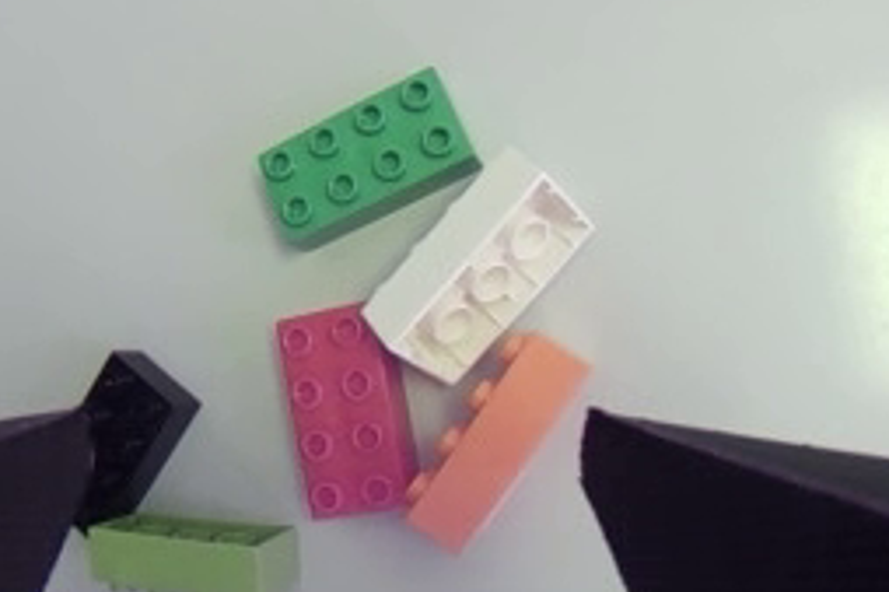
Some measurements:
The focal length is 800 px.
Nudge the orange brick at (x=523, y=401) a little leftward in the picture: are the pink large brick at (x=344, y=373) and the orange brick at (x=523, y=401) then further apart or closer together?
closer together
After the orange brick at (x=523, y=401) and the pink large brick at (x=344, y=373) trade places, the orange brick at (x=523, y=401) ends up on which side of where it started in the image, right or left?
left
